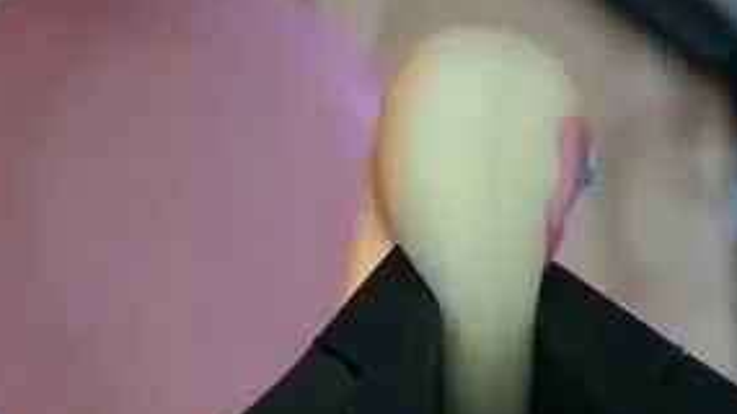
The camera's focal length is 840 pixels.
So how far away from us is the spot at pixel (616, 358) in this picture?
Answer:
Roughly 75 millimetres
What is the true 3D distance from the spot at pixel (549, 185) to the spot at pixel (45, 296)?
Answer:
Roughly 203 millimetres
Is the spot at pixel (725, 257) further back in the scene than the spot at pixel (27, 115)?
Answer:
Yes
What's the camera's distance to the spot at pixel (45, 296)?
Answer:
Roughly 260 millimetres
